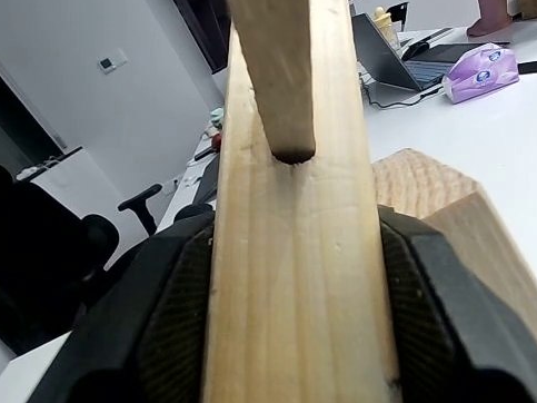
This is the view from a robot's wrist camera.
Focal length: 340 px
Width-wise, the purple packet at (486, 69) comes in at 8.7 cm.
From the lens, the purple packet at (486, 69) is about 64.8 cm away.
